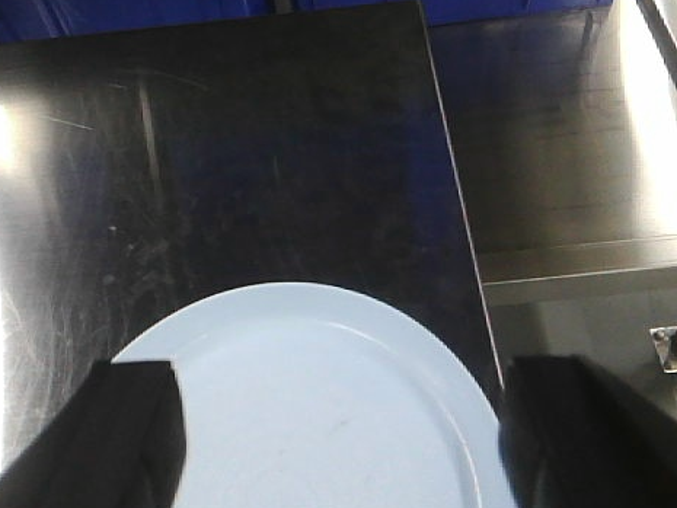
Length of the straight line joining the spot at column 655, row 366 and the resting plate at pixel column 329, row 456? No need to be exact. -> around 0.91 m
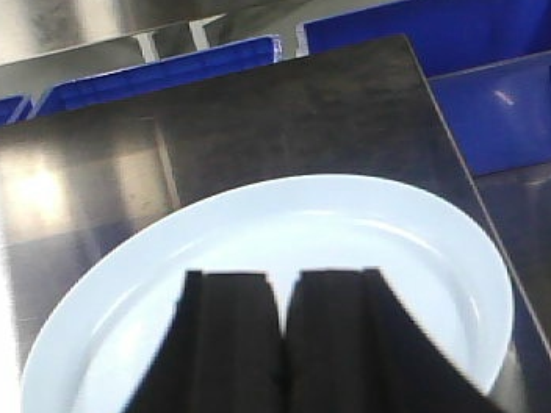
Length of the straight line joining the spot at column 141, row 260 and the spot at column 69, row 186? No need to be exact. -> around 0.13 m
